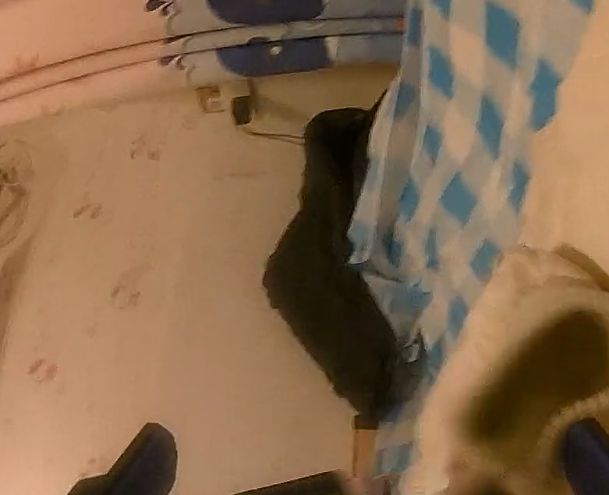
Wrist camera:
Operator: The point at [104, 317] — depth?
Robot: The point at [104, 317] is at a depth of 1.269 m.
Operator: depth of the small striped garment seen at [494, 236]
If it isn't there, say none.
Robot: none
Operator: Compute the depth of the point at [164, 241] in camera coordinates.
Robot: The camera is separated from the point at [164, 241] by 1.345 m.
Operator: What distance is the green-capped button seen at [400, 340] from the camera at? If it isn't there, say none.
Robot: none
